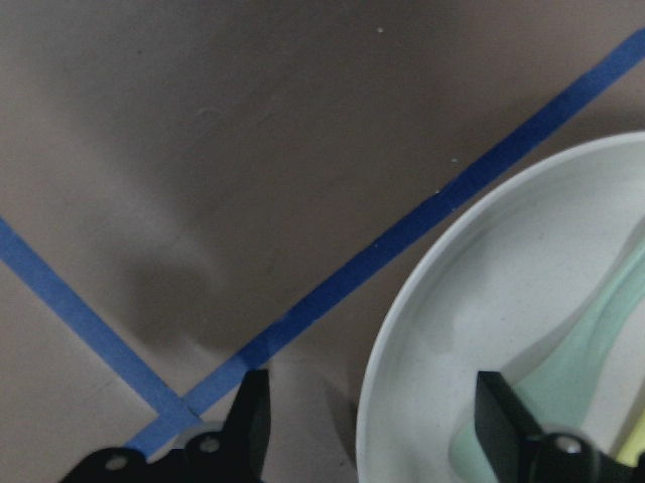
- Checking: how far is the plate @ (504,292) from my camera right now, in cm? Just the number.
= 17.5
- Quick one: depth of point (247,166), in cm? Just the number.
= 15.8
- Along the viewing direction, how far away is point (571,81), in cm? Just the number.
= 17.1
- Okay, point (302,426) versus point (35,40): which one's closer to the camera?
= point (35,40)
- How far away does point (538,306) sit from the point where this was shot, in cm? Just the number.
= 17.9
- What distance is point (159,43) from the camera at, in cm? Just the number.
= 14.7
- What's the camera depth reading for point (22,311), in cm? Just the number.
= 15.4
